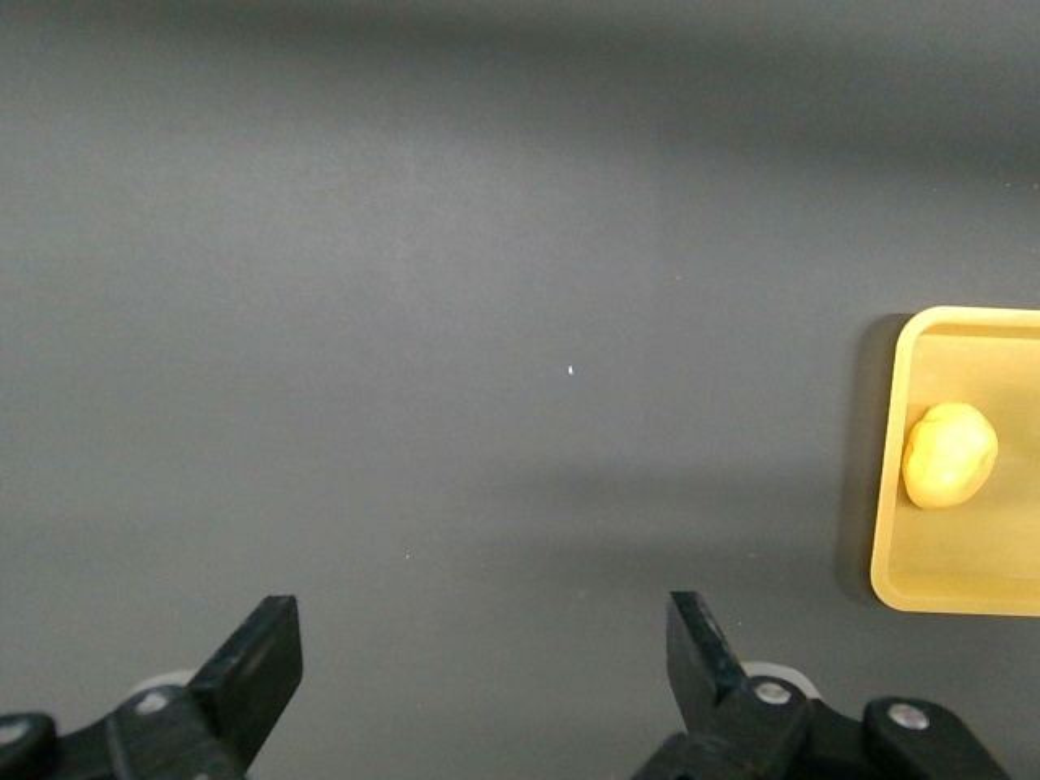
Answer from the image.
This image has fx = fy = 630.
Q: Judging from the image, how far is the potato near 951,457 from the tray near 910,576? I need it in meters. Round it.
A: 0.12 meters.
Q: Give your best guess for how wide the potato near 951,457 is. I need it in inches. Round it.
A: 3 inches.
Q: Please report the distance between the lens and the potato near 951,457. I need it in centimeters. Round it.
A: 50 centimeters.
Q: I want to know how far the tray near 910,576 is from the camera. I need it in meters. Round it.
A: 0.56 meters.
